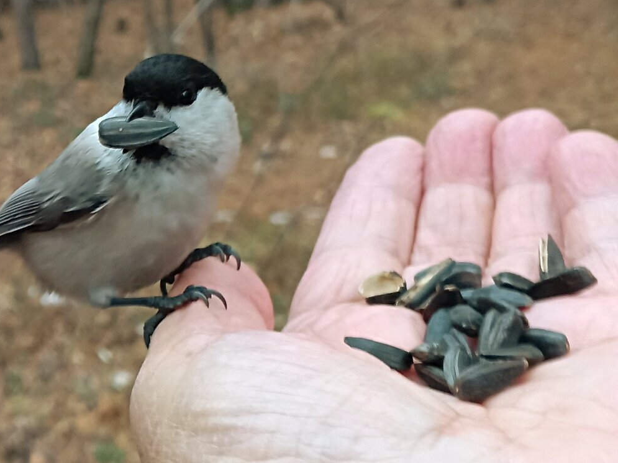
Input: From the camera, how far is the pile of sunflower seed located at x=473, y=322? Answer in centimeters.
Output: About 18.7 cm.
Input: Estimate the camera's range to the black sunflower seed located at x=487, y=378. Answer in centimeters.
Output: About 16.2 cm.
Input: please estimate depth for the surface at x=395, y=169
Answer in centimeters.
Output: About 24.6 cm.
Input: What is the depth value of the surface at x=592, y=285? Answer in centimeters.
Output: About 18.9 cm.
